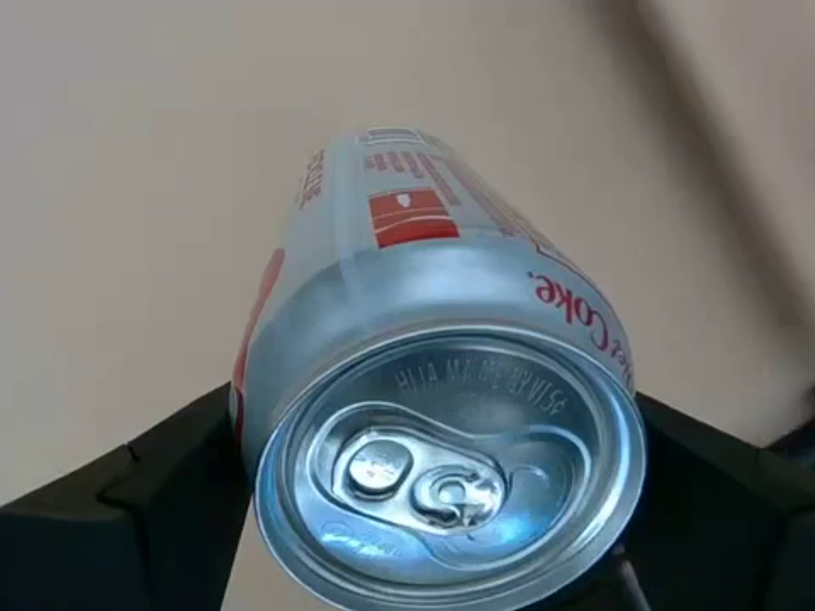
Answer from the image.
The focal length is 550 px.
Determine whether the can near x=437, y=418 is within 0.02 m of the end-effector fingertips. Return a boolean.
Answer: false
